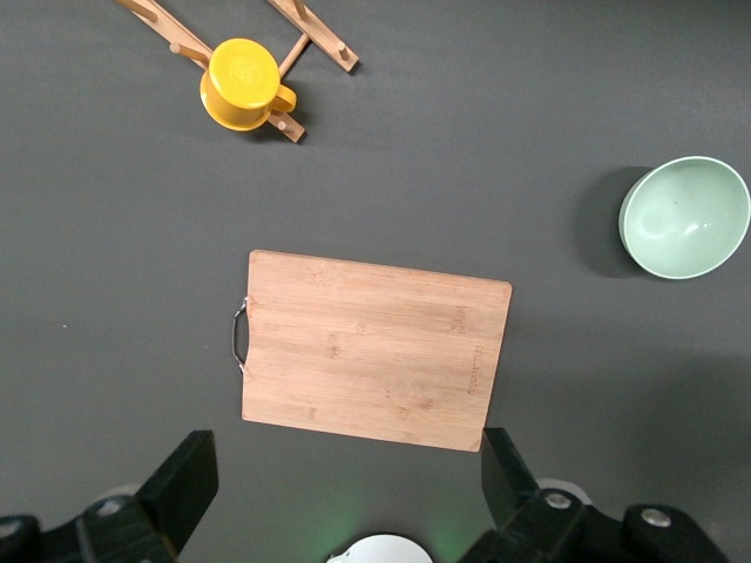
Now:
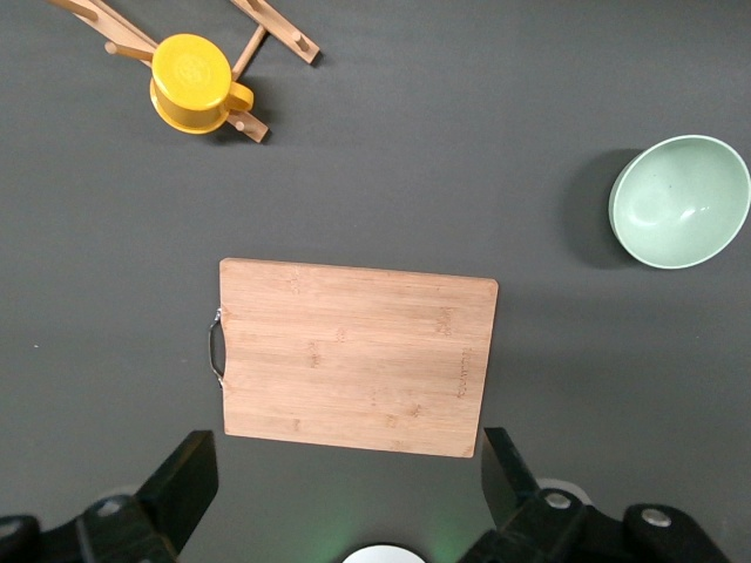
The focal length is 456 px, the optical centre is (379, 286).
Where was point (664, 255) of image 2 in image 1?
[669, 266]
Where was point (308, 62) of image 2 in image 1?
[346, 70]
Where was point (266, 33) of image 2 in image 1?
[309, 41]
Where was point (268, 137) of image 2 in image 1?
[303, 138]
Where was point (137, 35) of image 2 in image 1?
[190, 36]
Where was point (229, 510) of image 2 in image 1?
[240, 495]
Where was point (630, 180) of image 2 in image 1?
[640, 195]
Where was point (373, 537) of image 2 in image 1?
[379, 527]
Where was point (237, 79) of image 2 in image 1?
[281, 82]
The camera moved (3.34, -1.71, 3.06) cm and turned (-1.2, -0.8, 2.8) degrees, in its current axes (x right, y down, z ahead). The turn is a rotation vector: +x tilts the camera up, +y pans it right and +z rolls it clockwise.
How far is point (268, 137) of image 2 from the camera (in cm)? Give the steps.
Match in image 1: (303, 138)
Lens distortion: small
With the camera's turn undone = (303, 138) rotated by (1.2, 0.8, -2.8) degrees = (302, 132)
Shift in x = 302 - 268 = 34 px
Pixels from centre = 302 - 379 = -77 px
Depth = (focal length * move right - pixels from centre * move ahead) / shift = (456 * 3.34 - (-77) * 3.06) / 34 = (1523.04 - (-235.62)) / 34 = 1758.66 / 34 = 51.7 cm
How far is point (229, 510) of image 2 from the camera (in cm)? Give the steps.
Match in image 1: (240, 495)
Lens distortion: small
With the camera's turn undone = (240, 495) rotated by (1.2, 0.8, -2.8) degrees = (258, 489)
Shift in x = 258 - 229 = 29 px
Pixels from centre = 258 - 379 = -121 px
Depth = (focal length * move right - pixels from centre * move ahead) / shift = (456 * 3.34 - (-121) * 3.06) / 29 = (1523.04 - (-370.26)) / 29 = 1893.3 / 29 = 65.3 cm
